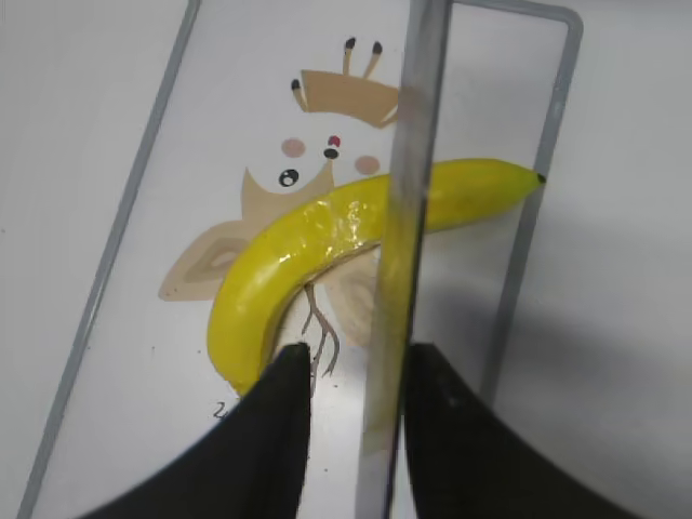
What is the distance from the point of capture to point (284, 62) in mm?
300

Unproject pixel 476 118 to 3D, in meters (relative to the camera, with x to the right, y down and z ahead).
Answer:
(0.067, -0.066, 0.279)

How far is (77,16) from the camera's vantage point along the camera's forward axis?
32.7cm

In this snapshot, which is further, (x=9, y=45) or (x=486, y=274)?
(x=9, y=45)

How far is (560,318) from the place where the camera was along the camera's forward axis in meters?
0.266

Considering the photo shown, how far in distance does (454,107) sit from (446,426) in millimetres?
225

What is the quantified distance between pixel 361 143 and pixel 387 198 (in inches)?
1.81

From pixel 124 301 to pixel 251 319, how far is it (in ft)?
0.308

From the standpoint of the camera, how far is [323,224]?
257mm

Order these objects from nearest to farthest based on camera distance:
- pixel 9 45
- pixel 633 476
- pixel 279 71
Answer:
pixel 633 476 → pixel 279 71 → pixel 9 45

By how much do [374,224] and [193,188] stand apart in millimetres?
115

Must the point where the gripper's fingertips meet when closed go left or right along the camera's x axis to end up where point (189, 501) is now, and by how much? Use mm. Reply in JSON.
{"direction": "left", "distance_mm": 21}

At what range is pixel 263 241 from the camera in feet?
0.862

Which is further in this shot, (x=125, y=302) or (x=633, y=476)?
(x=125, y=302)

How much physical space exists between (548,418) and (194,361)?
186 mm

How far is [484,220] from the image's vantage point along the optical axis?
0.893 ft

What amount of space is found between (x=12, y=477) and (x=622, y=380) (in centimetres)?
33.5

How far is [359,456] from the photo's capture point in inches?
10.66

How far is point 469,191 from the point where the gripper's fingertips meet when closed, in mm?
149

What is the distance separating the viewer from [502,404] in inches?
10.54

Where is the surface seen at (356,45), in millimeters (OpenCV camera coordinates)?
(4, -109, 294)

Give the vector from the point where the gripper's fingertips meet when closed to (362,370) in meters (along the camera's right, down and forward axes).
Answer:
(0.005, 0.033, 0.155)

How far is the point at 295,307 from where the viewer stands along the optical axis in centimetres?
28.4

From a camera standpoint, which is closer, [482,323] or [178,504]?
[178,504]

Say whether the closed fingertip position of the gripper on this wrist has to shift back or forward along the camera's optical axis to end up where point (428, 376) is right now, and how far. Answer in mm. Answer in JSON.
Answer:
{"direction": "back", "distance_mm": 20}

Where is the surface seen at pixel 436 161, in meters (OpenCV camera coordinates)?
(0.046, -0.044, 0.281)

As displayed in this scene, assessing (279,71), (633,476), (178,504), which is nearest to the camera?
(178,504)
